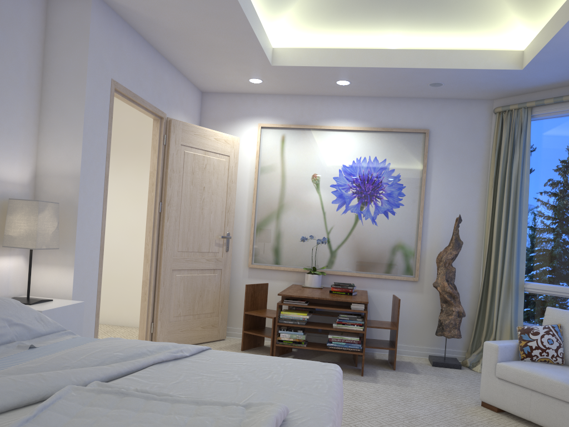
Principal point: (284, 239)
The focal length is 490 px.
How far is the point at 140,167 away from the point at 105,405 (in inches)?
161

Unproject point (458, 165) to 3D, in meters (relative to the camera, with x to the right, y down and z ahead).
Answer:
(1.67, -0.71, 4.71)

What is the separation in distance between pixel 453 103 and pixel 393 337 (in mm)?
2296

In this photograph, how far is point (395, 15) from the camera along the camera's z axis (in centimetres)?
387

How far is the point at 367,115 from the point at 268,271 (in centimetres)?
183

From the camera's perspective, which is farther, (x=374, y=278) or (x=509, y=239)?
(x=374, y=278)

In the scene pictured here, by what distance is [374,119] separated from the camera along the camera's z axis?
483cm

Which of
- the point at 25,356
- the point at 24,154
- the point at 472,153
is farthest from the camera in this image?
the point at 472,153

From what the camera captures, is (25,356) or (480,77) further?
(480,77)

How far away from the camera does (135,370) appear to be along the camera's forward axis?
1883 millimetres

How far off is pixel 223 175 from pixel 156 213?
2.75 feet

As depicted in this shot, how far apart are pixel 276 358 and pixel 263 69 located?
2.82 metres

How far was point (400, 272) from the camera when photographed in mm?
4780

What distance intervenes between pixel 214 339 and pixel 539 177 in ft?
11.0

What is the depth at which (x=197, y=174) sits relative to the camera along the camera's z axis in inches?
177

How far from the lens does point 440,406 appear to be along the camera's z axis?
3.35 m

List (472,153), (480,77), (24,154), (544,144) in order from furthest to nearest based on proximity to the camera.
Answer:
(472,153) → (544,144) → (480,77) → (24,154)

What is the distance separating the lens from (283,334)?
4.05 meters

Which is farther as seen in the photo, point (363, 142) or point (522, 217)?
point (363, 142)

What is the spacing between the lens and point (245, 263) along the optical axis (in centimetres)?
503

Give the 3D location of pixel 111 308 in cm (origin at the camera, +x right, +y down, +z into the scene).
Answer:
(-184, 73, 525)

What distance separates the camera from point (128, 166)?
522 centimetres

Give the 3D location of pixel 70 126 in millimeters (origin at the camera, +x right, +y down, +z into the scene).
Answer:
(-1322, -702, 3045)
